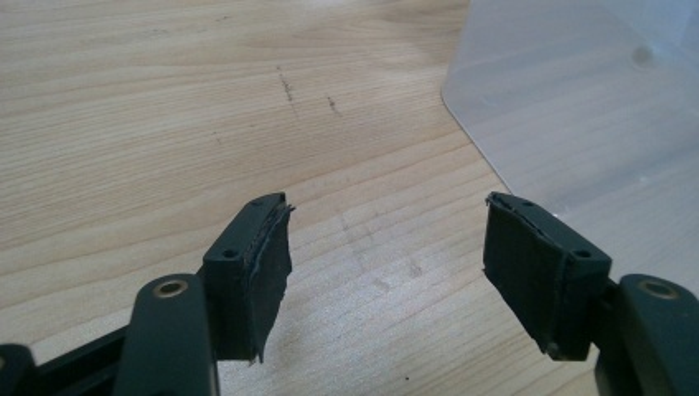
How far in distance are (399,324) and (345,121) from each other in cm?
10.7

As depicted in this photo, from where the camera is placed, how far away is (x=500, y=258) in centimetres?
9.4

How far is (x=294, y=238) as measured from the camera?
0.157 meters

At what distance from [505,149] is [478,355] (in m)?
0.107

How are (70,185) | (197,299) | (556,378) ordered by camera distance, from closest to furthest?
(197,299) < (556,378) < (70,185)

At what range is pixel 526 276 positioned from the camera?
0.269 ft

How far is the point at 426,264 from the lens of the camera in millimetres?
155

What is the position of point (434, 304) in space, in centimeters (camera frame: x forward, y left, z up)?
(14.7, -3.4, -4.4)

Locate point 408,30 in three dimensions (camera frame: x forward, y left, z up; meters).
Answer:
(0.239, -0.039, 0.112)

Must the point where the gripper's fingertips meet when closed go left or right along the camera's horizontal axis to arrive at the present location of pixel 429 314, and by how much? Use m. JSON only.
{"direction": "right", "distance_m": 0.022}

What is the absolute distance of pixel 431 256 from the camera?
15.8 cm

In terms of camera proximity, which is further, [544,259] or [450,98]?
[450,98]

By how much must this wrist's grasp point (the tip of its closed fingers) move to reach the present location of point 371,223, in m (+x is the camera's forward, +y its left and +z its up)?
(0.050, 0.000, -0.004)

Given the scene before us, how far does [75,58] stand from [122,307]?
15.2cm

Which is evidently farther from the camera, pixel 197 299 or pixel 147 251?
pixel 147 251

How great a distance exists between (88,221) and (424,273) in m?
0.146

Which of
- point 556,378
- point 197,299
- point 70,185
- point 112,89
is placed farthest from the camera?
point 112,89

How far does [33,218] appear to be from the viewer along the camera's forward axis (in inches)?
5.92

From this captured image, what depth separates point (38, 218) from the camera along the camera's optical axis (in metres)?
0.151

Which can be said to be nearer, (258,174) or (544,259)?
(544,259)

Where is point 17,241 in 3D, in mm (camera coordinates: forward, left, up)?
(145, 136, -18)

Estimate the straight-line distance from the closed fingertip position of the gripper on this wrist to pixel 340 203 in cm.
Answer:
5.6

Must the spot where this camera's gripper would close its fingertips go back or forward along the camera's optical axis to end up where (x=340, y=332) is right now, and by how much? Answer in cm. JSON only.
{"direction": "forward", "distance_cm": 2.5}

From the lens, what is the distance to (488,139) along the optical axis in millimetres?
194

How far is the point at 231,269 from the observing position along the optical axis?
0.068 meters

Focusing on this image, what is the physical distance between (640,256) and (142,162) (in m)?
0.239

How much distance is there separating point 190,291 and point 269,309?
0.072 ft
